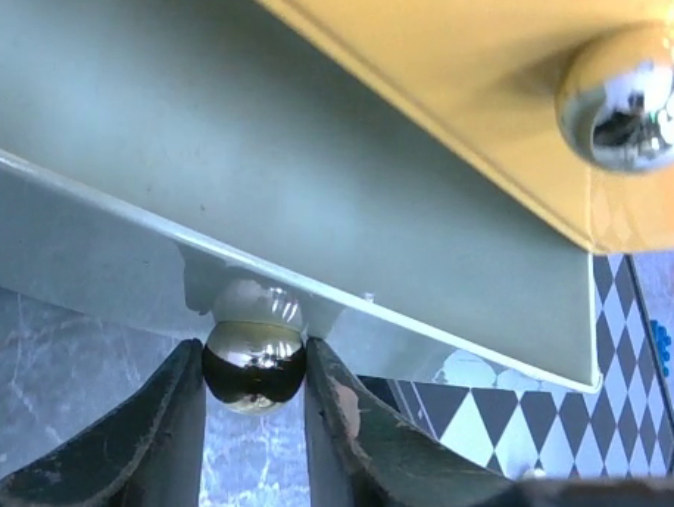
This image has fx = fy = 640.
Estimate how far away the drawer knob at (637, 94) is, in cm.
9.2
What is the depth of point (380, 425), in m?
0.09
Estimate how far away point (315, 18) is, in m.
0.10
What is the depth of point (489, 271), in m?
0.20
